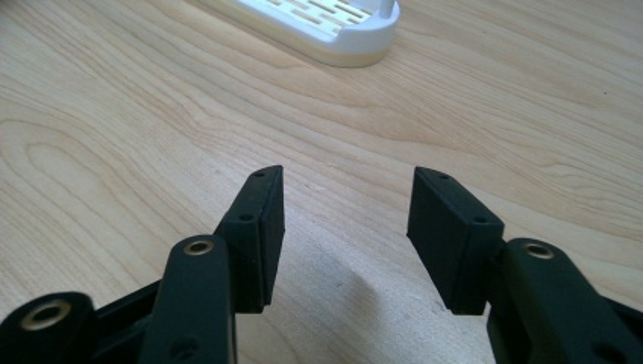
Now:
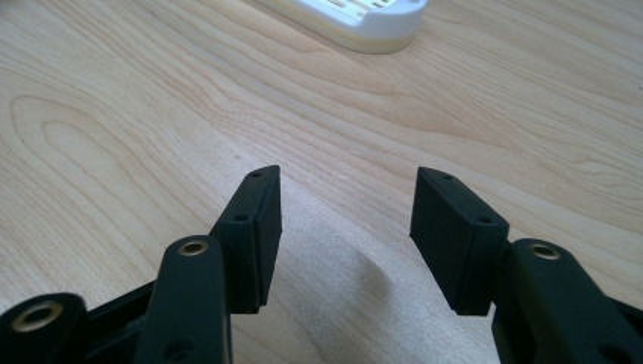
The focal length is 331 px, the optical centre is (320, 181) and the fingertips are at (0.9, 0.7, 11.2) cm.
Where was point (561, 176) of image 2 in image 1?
[530, 180]
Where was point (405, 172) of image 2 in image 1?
[381, 181]
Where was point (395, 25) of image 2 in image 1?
[369, 39]
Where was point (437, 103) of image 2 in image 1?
[411, 114]
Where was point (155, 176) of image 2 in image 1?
[137, 194]
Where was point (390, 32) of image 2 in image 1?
[365, 47]
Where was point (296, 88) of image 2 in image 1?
[274, 104]
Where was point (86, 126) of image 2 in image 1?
[69, 147]
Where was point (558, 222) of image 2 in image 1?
[527, 224]
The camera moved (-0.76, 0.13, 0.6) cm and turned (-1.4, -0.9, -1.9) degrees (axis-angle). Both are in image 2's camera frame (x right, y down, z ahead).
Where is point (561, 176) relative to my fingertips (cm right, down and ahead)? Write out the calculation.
Same point in image 1: (530, 180)
Lens distortion: small
With the camera's turn undone = (530, 180) rotated by (1.4, 0.9, 1.9) degrees = (537, 179)
Shift in x = 537 - 561 = -24 px
Pixels from centre = 537 - 320 = 217 px
Depth = (focal length * move right - pixels from centre * move ahead) / shift = (331 * (-0.76) - 217 * 0.6) / (-24) = (-251.56 - 130.2) / (-24) = -381.76 / (-24) = 15.9 cm
Right of the camera = (x - centre x) * depth / focal length = (561 - 320) * 15.9 / 331 = 11.6 cm
Down from the camera = (y - centre y) * depth / focal length = (176 - 181) * 15.9 / 331 = -0.2 cm
Offset = (right, down, depth) - fingertips = (11.6, -0.2, 15.9) - (0.9, 0.7, 11.2) = (10.7, -0.9, 4.7) cm
Would closing now pinch that exact spot? no
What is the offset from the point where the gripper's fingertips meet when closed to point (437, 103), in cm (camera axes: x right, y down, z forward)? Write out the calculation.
Same point in image 1: (411, 114)
Lens distortion: small
With the camera's turn undone = (411, 114) rotated by (1.4, 0.9, 1.9) degrees = (419, 108)
Shift in x = 419 - 437 = -18 px
Pixels from centre = 419 - 320 = 99 px
Depth = (focal length * move right - pixels from centre * move ahead) / shift = (331 * (-0.76) - 99 * 0.6) / (-18) = (-251.56 - 59.4) / (-18) = -310.96 / (-18) = 17.3 cm
Right of the camera = (x - centre x) * depth / focal length = (437 - 320) * 17.3 / 331 = 6.1 cm
Down from the camera = (y - centre y) * depth / focal length = (103 - 181) * 17.3 / 331 = -4.1 cm
Offset = (right, down, depth) - fingertips = (6.1, -4.1, 17.3) - (0.9, 0.7, 11.2) = (5.2, -4.8, 6.1) cm
Would closing now pinch that exact spot? no
